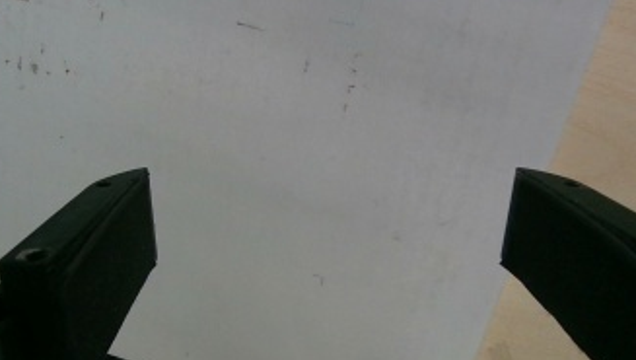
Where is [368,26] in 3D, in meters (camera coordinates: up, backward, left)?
(0.084, -0.230, -0.027)

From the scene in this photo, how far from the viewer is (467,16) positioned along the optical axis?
225mm

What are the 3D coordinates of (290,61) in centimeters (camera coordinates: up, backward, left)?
(6.7, -23.7, 1.6)

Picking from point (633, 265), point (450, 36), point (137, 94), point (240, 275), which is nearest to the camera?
point (633, 265)

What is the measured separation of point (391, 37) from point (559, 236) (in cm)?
17.1

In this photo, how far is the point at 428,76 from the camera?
0.765ft

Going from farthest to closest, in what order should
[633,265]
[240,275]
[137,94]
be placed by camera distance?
[240,275] > [137,94] > [633,265]

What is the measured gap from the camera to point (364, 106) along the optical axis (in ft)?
0.786

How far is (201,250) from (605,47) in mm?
261

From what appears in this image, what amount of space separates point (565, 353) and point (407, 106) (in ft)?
0.619

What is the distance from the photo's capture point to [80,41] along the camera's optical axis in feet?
0.799

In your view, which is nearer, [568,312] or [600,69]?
[568,312]

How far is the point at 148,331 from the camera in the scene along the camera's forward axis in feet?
0.932

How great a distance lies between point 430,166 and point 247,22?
132 mm

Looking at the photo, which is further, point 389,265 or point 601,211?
point 389,265

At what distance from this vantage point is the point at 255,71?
240 millimetres

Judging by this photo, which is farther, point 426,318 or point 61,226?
point 426,318

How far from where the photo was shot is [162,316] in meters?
0.280

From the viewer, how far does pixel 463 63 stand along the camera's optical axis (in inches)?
9.07

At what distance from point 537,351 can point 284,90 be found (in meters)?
0.229

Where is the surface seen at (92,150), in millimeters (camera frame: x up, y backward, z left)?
(18, -258, 143)

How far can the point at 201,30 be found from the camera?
0.237m

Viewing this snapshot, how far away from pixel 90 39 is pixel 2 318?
23.0cm
